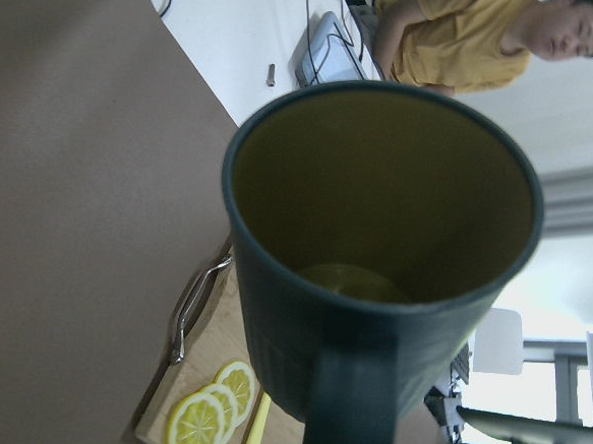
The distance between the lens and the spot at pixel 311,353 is 12 centimetres.
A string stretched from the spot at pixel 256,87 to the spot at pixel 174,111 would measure 30 centimetres.
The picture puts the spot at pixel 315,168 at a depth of 16 centimetres.
